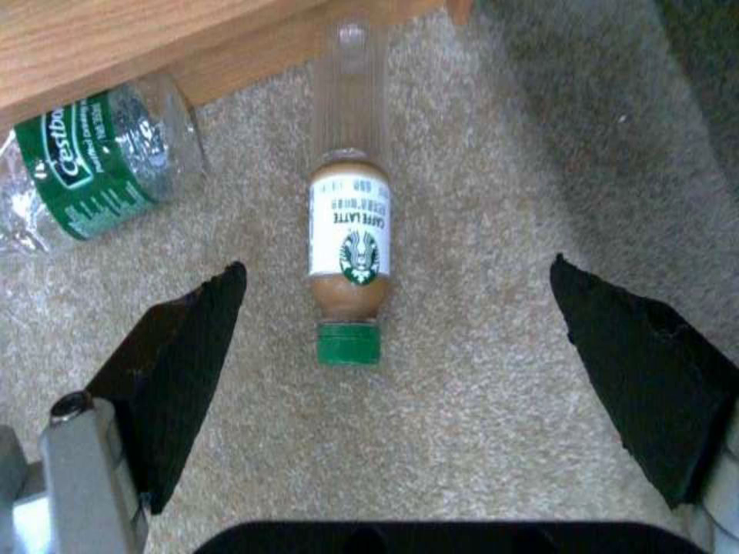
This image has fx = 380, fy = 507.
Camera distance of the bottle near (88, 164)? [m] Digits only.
0.218
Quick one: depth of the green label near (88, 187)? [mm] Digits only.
223
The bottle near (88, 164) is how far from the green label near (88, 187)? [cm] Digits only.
1.1
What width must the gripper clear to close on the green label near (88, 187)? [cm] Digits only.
5.3
